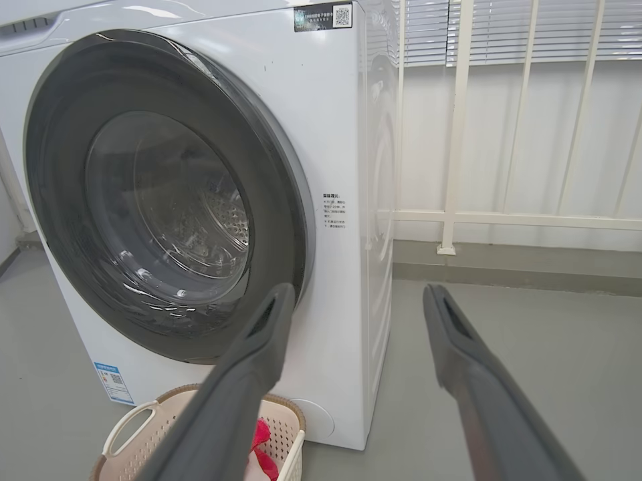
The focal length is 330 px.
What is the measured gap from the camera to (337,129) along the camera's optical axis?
396mm

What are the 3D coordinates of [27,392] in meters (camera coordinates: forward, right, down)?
(0.839, -0.737, 0.381)

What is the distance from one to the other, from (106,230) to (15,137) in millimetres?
202

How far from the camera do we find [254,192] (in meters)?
0.423

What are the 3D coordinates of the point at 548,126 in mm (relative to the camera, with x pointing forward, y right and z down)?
(1097, 806, -407)

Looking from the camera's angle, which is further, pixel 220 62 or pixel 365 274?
pixel 365 274

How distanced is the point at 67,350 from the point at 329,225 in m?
0.997

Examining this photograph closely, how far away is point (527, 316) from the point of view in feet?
3.186

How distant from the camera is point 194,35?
1.341 feet

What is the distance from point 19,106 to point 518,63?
4.353 feet

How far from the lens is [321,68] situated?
14.85 inches

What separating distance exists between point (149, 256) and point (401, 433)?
586 millimetres

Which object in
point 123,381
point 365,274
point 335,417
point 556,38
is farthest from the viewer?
point 556,38

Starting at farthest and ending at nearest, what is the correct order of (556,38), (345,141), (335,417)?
1. (556,38)
2. (335,417)
3. (345,141)

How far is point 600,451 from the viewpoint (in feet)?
1.779

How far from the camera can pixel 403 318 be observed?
979 millimetres

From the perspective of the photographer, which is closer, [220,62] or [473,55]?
[220,62]

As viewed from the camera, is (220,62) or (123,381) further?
(123,381)

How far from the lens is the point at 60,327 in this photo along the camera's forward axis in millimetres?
1119

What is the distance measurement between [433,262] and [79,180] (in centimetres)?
105.5

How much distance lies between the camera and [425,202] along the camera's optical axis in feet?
4.259

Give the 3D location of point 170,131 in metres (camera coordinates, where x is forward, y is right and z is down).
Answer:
(0.489, -0.219, -0.158)

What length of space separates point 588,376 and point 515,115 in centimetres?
87.2
